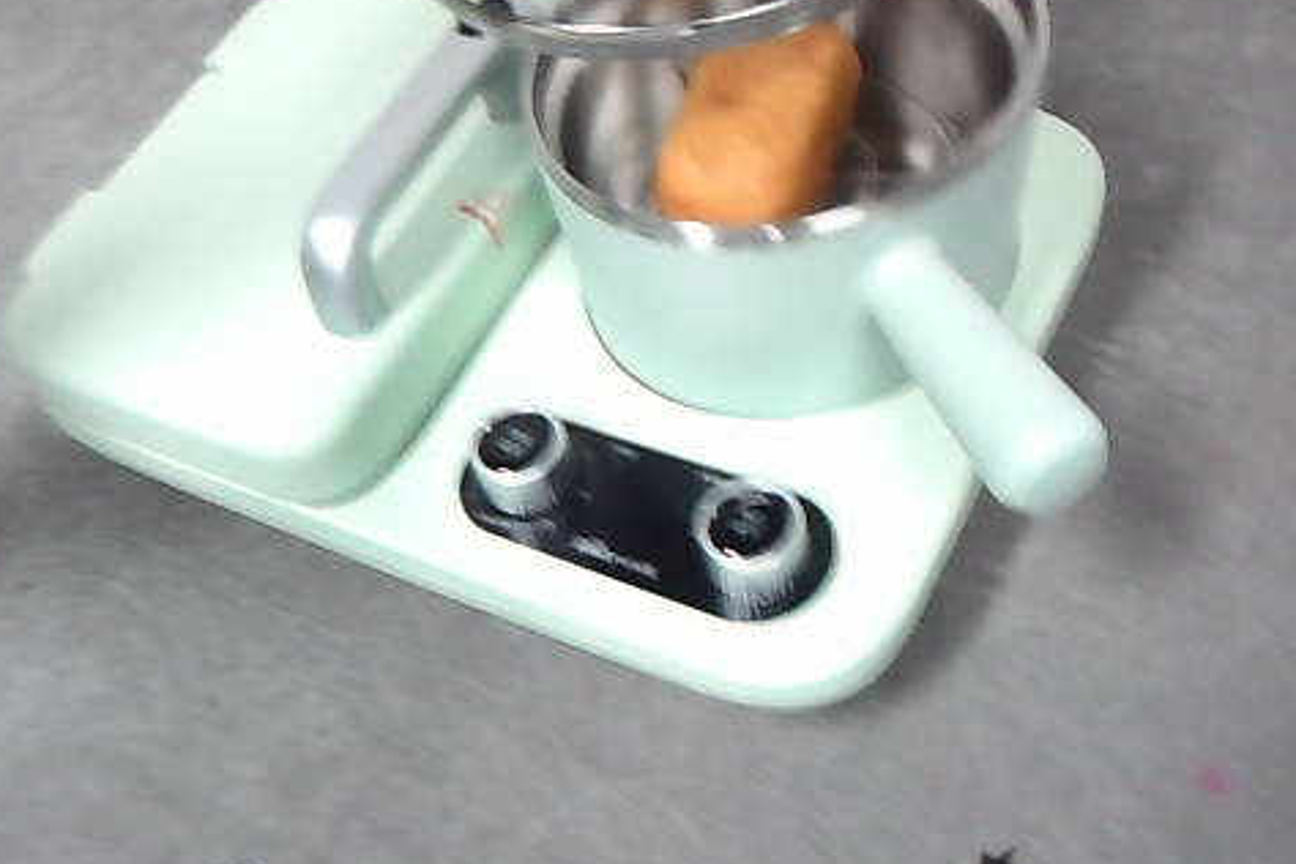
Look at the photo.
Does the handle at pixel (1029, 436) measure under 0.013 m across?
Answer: No.
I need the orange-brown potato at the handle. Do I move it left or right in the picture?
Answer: right
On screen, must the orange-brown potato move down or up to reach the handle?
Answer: down
